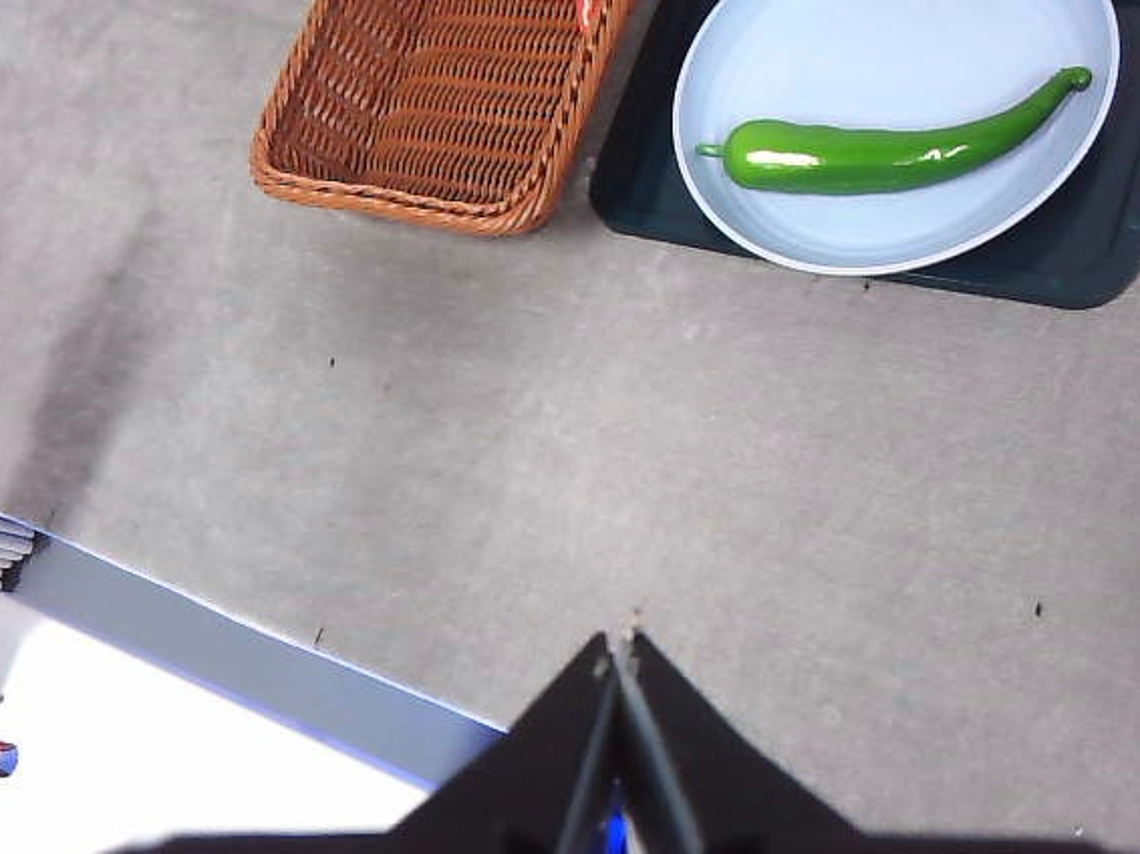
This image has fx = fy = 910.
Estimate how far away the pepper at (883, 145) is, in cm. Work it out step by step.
Physical size ~ 14.1 cm
Edge pixels: (726, 172), (1046, 119)
Apparent size = sqrt((1046 - 726)**2 + (172 - 119)**2) = 324 px
Distance from the camera = focal length * physical size / apparent size = 910 * 14.1 / 324 = 39.6 cm
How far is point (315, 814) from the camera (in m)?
0.45
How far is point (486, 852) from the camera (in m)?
0.06
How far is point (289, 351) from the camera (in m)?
0.54
